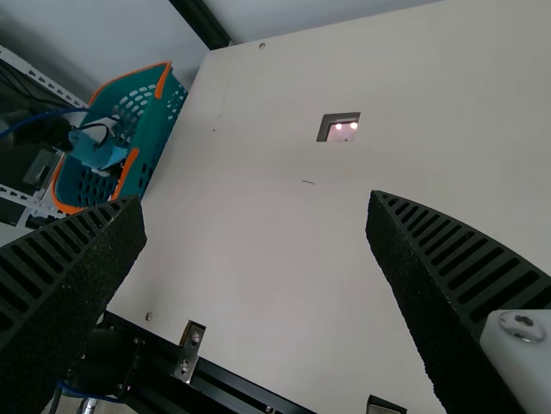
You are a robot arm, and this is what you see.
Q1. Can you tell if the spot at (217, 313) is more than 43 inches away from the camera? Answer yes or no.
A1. No

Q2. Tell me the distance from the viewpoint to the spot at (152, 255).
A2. Roughly 24.3 inches from the viewpoint.

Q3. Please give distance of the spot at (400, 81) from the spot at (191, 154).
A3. The distance is about 15.9 inches.

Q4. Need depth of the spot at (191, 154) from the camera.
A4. The camera is 26.5 inches from the spot at (191, 154).

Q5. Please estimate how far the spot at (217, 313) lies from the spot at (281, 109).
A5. Looks like 14.0 inches.

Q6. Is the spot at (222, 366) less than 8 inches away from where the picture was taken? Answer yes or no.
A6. No

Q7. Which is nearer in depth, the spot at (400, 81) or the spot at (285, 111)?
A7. Pretty sure it's the spot at (400, 81).

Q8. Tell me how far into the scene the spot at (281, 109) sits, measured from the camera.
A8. Estimated at 23.5 inches.

